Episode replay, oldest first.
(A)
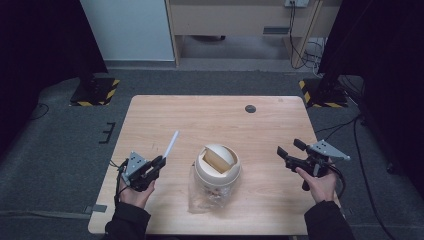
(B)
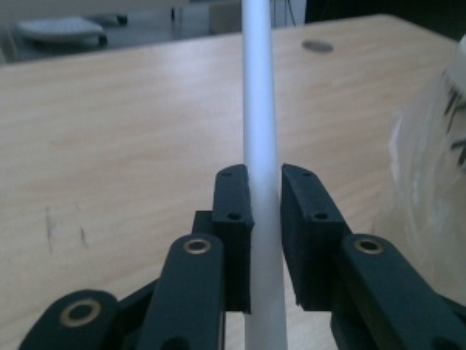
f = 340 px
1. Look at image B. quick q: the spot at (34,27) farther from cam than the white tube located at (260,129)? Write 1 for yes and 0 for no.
1
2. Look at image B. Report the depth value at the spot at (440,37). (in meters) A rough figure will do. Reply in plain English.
The spot at (440,37) appears at a camera distance of 0.57 m.
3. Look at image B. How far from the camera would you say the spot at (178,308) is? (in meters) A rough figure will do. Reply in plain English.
The distance between the lens and the spot at (178,308) is 0.05 m.
